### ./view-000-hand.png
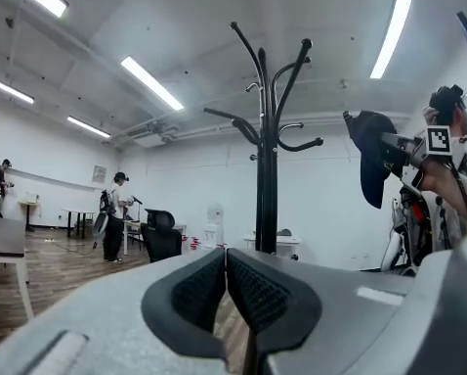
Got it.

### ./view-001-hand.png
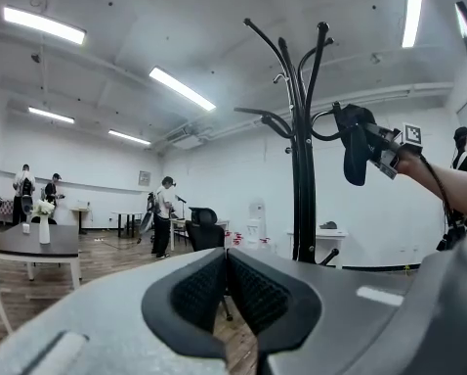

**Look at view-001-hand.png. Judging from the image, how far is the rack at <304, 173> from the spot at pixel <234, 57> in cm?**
297

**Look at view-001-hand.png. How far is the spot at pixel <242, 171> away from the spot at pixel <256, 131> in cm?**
97

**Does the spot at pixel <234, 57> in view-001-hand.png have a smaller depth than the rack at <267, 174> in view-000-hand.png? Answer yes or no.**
no

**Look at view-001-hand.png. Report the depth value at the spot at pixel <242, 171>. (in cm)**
337

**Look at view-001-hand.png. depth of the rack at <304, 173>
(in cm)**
33

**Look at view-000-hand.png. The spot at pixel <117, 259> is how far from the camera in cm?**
223

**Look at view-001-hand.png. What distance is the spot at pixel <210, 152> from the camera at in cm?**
401

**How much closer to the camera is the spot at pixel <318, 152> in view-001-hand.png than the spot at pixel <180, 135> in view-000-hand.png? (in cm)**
81

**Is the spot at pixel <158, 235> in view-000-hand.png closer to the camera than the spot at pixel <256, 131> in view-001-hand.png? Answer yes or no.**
yes

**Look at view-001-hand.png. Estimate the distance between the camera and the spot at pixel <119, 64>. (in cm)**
179

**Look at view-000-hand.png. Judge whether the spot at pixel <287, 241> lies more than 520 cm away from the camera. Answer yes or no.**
no

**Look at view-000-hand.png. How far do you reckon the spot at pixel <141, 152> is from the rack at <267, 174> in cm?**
504

